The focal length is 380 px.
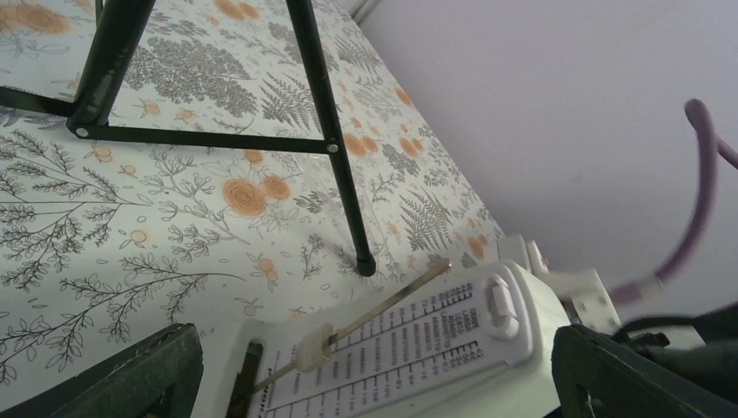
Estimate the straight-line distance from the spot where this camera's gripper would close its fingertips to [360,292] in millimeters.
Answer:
270

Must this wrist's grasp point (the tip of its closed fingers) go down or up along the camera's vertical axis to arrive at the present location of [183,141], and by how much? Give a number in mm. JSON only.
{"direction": "up", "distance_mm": 78}

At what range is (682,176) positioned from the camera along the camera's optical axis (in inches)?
23.49

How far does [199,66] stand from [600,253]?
698 millimetres

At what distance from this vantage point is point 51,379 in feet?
0.593

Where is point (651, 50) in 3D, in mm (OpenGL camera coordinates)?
(448, 250, -594)

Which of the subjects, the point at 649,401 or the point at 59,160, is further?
the point at 59,160

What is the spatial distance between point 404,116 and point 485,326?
2.029ft

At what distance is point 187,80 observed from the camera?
0.361 m

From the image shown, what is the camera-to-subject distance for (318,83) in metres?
0.224

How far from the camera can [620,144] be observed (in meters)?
0.634

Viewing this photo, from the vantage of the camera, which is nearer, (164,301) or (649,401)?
(649,401)

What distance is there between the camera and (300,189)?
15.11 inches

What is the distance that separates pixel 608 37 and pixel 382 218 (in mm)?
512

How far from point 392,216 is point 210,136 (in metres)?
0.273

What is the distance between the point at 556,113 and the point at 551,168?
9.9cm

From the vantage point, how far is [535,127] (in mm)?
701

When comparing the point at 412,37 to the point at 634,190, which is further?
the point at 412,37

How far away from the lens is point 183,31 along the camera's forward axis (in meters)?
0.398

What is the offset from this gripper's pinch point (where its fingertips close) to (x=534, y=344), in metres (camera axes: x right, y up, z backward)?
(0.044, -0.004, -0.009)

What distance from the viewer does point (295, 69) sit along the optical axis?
20.40 inches

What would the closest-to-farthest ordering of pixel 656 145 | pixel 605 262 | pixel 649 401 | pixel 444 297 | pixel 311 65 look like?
pixel 649 401, pixel 444 297, pixel 311 65, pixel 656 145, pixel 605 262

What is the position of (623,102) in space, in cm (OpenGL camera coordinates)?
(42.3, 17.6, -62.4)

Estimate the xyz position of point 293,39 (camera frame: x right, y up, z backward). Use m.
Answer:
(-0.116, 0.253, -0.565)

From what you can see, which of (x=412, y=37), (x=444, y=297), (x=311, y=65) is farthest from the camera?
(x=412, y=37)

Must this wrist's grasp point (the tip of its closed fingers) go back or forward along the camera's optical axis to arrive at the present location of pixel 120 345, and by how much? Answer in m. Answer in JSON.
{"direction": "forward", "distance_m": 0.112}

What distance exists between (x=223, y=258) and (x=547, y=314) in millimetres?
233
